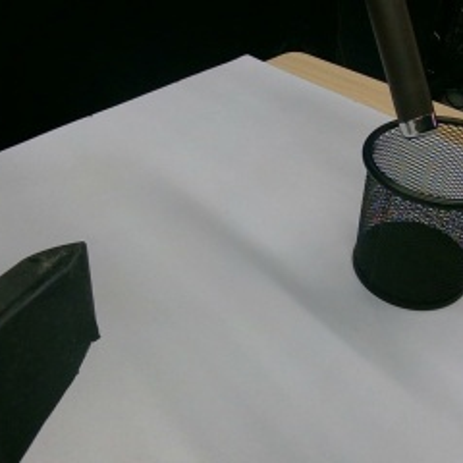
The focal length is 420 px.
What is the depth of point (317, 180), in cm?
39.0
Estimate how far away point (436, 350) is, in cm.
26.1
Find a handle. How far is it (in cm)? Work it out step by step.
Position in the image: (408, 99)
Endpoints: (385, 70), (419, 61)
Span in the image = sqrt((419 - 385)**2 + (70 - 61)**2) = 35 px
True span ~ 1.7 cm
Depth = focal length * true span / span in the image = 420 * 1.7 / 35 = 20.4 cm
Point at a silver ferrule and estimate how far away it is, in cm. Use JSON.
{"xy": [423, 124], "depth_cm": 21.8}
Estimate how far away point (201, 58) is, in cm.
102.4
